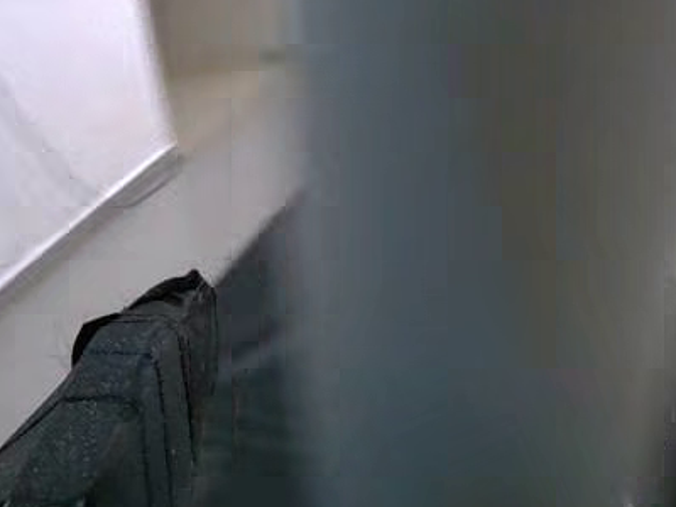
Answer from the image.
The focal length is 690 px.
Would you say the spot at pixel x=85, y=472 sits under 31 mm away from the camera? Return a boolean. False
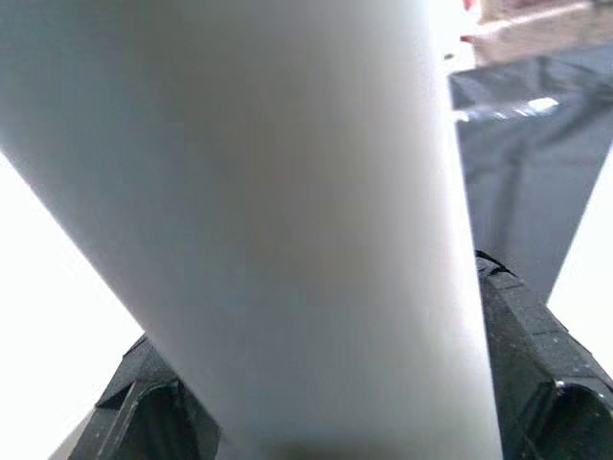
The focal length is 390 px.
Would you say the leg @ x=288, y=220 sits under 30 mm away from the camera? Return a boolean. False
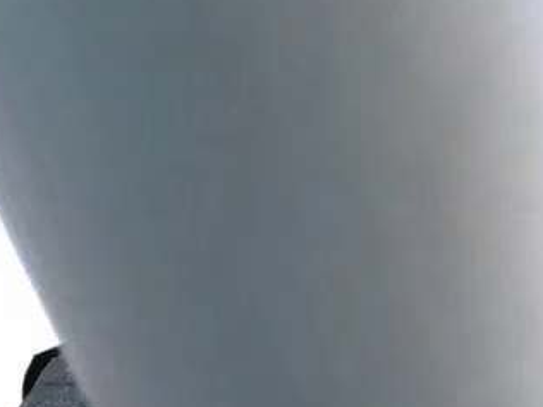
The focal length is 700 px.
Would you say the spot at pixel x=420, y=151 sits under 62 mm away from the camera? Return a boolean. True
